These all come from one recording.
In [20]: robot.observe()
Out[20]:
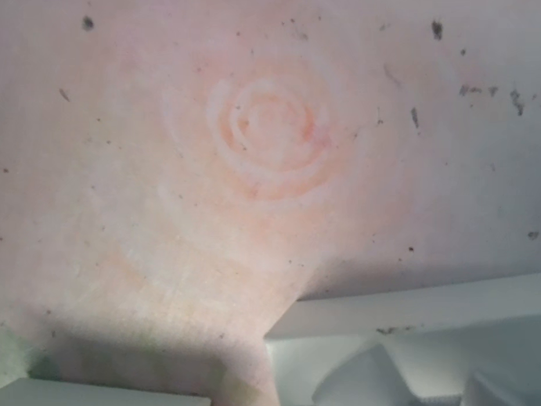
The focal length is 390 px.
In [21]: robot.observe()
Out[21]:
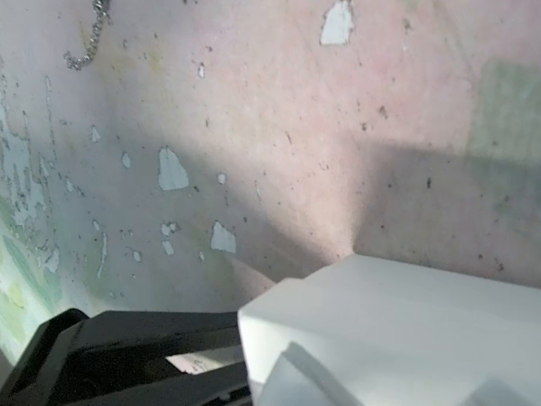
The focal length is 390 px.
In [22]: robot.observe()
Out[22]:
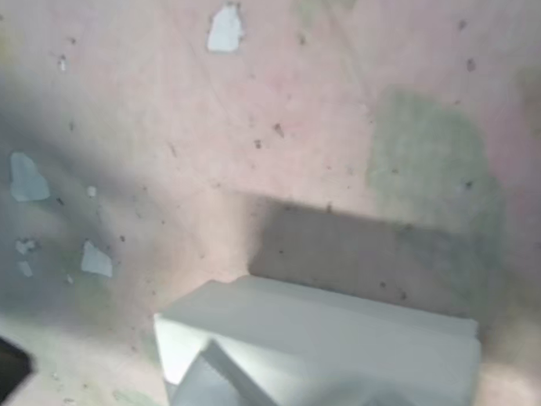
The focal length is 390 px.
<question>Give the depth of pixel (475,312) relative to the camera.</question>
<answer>Close to 9.0 centimeters.</answer>
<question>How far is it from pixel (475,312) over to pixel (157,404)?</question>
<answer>Somewhere around 13.7 centimeters.</answer>
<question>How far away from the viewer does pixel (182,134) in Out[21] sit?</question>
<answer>Its depth is about 17.8 centimeters.</answer>
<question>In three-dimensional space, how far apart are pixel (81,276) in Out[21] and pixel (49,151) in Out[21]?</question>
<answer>Around 7.3 centimeters, point to point.</answer>
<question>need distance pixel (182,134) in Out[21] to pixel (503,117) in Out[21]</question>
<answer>Looks like 12.6 centimeters.</answer>
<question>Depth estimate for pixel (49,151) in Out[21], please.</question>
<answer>26.1 centimeters.</answer>
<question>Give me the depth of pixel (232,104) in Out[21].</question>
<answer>The camera is 15.4 centimeters from pixel (232,104) in Out[21].</answer>
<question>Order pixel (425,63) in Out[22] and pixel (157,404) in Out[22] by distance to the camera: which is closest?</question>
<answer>That's pixel (425,63) in Out[22].</answer>
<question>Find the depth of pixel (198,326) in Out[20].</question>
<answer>The camera is 13.8 centimeters from pixel (198,326) in Out[20].</answer>
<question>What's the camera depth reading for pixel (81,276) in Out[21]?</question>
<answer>I'd estimate 28.6 centimeters.</answer>
